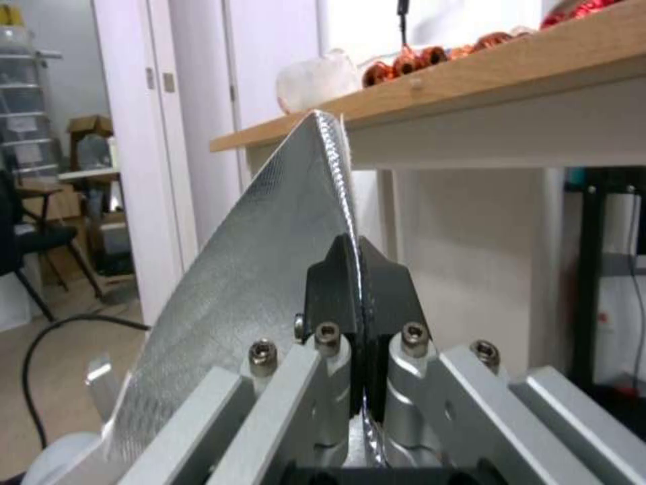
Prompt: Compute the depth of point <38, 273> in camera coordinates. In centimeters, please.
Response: About 219.3 centimeters.

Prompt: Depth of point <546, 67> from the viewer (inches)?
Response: About 7.3 inches.

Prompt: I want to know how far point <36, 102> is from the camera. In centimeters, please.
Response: About 300.7 centimeters.

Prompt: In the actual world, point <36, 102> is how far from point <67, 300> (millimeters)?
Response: About 1631 millimeters.

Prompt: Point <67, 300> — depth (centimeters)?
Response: About 238.9 centimeters.

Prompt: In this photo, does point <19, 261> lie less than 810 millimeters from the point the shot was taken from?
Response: No.

